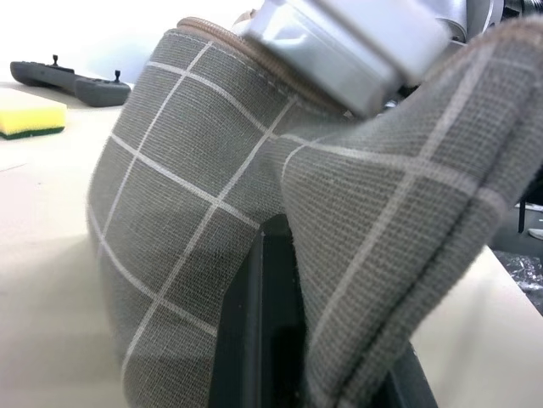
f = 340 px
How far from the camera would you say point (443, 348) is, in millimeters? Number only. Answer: 189
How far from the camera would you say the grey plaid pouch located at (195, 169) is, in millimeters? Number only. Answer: 99
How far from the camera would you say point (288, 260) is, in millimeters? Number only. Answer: 67
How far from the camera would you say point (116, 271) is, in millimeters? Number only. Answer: 103
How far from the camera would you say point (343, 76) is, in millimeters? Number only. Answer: 86
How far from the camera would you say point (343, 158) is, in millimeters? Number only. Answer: 61
